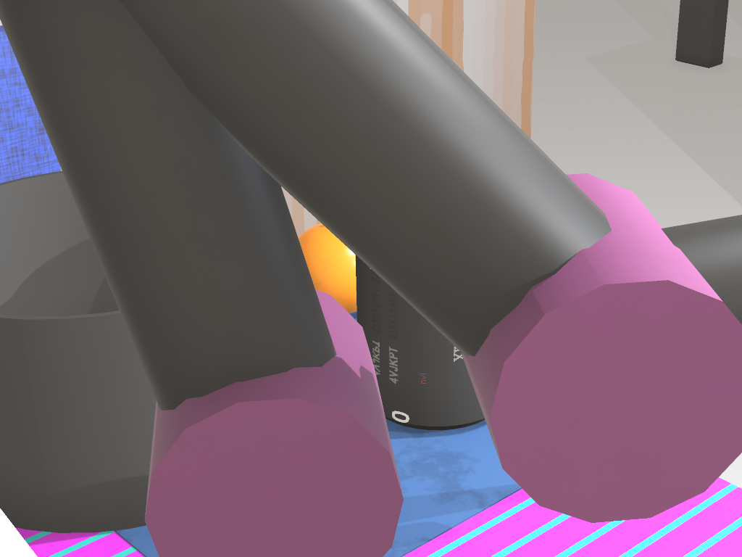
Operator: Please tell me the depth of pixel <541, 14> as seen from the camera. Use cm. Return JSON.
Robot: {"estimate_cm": 427.4}
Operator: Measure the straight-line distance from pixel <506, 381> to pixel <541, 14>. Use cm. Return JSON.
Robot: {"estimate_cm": 403.7}
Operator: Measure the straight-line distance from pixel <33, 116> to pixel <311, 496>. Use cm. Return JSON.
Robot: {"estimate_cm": 77.7}
